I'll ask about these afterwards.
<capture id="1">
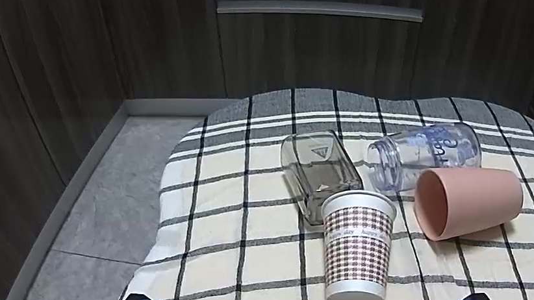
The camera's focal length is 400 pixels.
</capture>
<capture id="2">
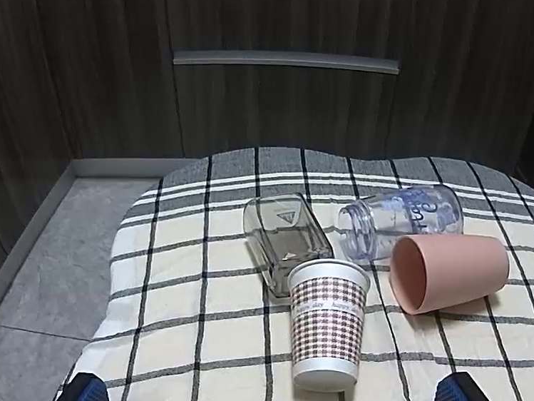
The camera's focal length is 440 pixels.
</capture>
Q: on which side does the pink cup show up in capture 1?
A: Right.
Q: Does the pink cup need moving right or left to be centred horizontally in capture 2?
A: Left.
